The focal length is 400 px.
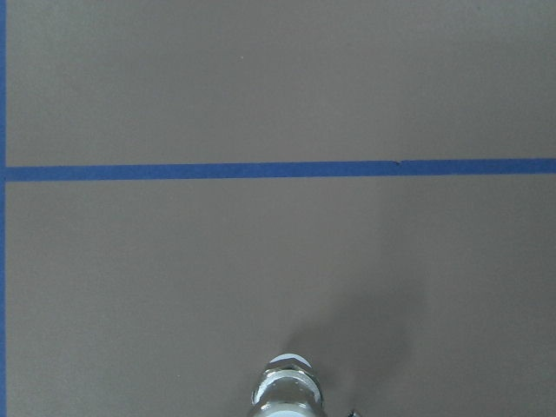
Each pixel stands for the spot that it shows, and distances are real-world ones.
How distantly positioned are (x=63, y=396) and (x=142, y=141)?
0.600ft

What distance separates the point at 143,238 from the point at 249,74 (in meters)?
0.13

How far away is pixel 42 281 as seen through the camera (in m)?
0.28

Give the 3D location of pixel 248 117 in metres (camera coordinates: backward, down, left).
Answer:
(-0.268, -0.061, 0.020)

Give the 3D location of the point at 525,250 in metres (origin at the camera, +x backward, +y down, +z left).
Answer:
(-0.263, 0.027, -0.162)

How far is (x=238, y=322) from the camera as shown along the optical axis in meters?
0.27

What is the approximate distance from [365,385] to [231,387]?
8.9 centimetres

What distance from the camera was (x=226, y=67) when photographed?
0.881 ft

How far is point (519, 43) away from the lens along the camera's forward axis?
0.859ft

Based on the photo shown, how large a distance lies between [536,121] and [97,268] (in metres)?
0.31

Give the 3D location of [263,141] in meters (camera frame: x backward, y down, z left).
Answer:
(-0.268, -0.046, 0.010)

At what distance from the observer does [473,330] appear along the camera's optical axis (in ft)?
0.87

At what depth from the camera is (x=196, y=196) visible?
0.886 ft

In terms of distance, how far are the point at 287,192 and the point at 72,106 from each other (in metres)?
0.16

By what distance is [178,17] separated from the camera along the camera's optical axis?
0.27m

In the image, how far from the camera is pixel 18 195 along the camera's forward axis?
275mm

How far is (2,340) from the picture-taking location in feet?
0.91

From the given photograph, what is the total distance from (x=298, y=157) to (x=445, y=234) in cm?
10.9
